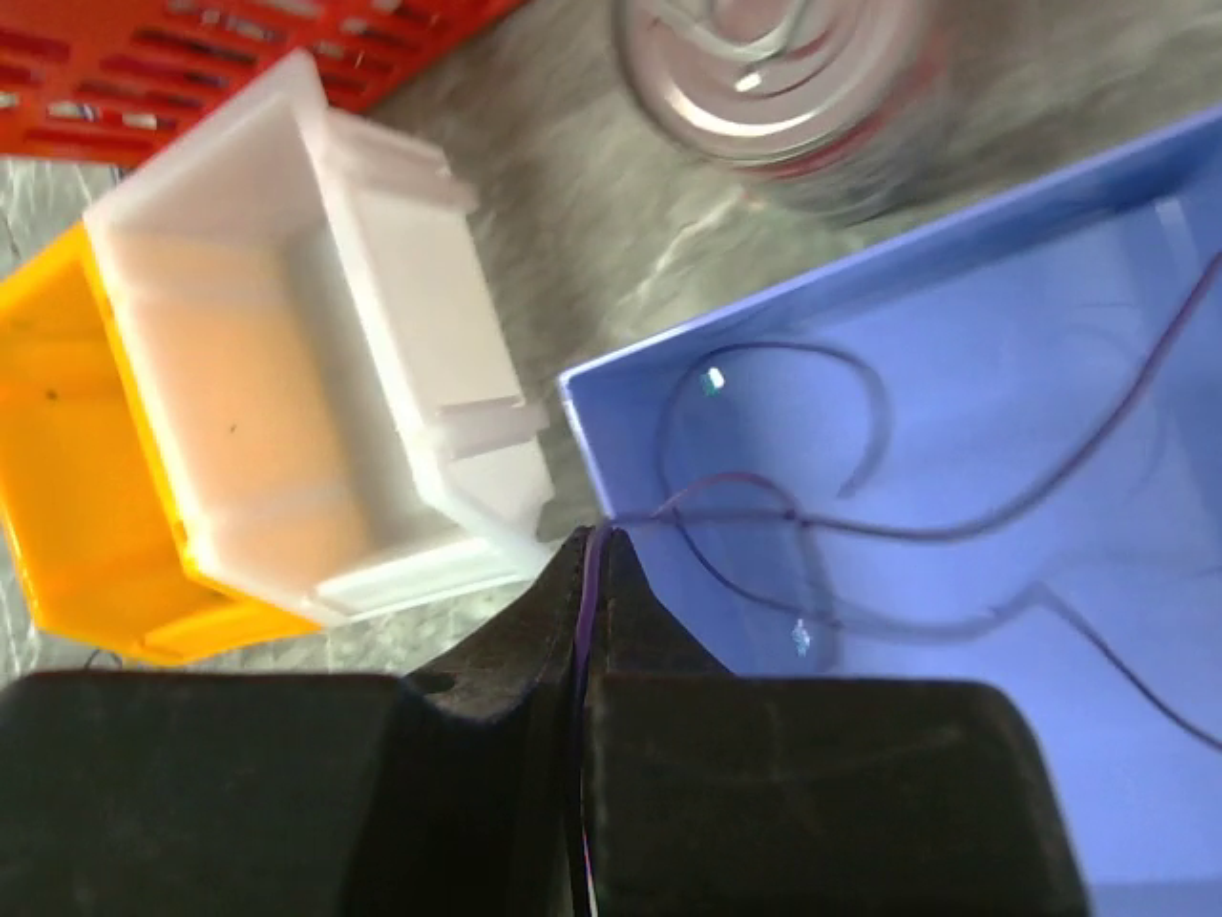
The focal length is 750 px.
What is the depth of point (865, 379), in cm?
24.2
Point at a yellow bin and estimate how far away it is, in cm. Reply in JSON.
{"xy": [90, 514], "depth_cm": 35.0}
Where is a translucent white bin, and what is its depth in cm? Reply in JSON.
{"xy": [340, 430], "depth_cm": 33.8}
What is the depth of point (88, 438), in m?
0.358
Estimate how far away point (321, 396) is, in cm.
33.8
